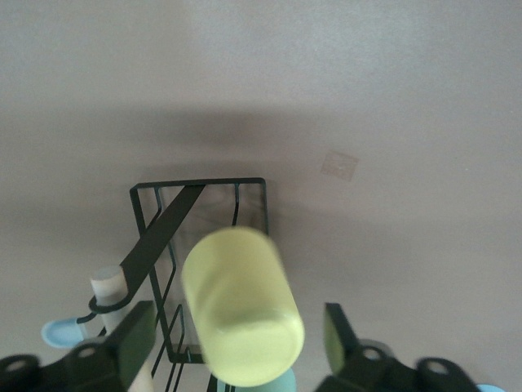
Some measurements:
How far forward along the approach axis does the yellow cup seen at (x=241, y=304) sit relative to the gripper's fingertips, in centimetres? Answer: 0.6 centimetres
